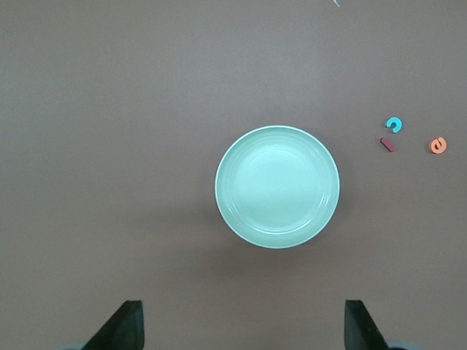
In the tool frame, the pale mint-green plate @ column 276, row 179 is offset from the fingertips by one inch right, one inch up and sixteen inches forward.
